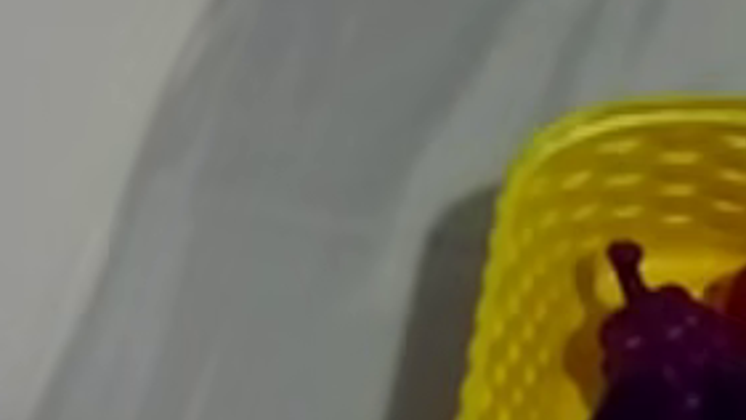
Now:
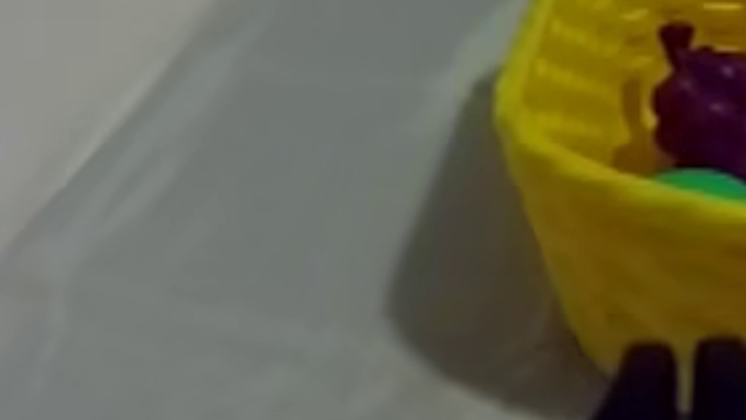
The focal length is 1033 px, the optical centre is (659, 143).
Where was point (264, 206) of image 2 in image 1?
[241, 403]
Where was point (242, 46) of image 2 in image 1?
[192, 159]
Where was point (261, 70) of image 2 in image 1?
[214, 199]
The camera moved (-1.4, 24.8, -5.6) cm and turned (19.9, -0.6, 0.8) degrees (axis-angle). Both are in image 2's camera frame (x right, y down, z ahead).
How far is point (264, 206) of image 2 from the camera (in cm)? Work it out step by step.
Match in image 1: (241, 403)
Lens distortion: too large to triangulate
Estimated depth ~ 44.3 cm
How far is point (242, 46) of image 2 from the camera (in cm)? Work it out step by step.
Match in image 1: (192, 159)
Lens distortion: too large to triangulate
Estimated depth ~ 55.1 cm
